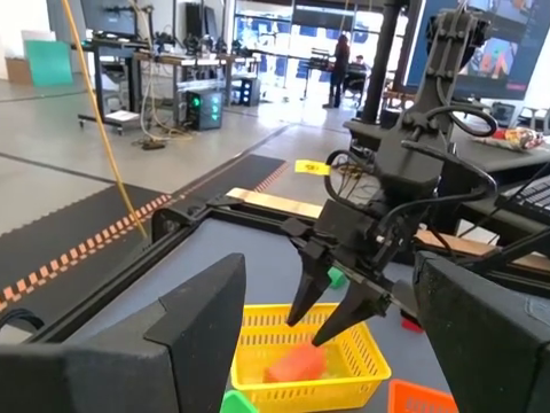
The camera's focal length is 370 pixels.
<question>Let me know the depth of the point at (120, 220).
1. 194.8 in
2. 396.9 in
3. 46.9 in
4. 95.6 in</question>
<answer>4. 95.6 in</answer>
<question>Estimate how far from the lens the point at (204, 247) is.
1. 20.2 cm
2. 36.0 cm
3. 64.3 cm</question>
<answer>3. 64.3 cm</answer>
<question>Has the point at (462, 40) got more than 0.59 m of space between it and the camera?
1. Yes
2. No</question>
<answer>2. No</answer>
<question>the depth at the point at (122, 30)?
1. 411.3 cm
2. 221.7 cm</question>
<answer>1. 411.3 cm</answer>
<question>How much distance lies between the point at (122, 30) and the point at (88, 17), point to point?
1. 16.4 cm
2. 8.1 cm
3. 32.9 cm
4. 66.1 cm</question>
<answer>3. 32.9 cm</answer>
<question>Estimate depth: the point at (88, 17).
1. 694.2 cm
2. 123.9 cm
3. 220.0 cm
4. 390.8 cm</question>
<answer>4. 390.8 cm</answer>
